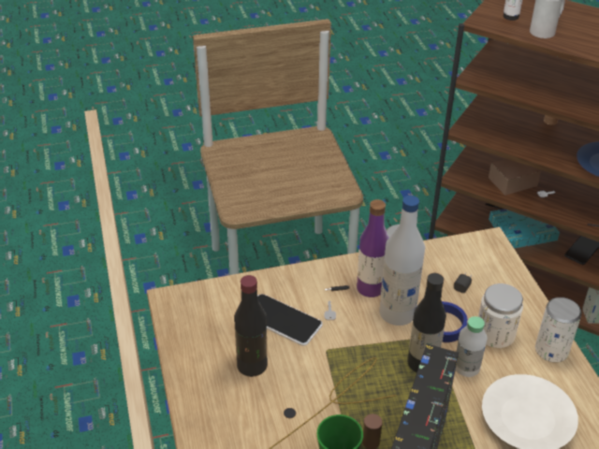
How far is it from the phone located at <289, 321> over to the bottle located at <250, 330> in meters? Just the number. 0.20
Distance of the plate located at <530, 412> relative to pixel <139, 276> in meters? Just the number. 1.73
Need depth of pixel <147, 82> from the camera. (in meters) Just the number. 3.97
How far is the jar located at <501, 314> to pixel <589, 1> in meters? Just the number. 3.39
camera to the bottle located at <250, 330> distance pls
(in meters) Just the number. 1.61
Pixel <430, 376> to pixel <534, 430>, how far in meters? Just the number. 0.29
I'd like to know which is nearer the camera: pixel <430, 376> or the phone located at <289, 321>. pixel <430, 376>
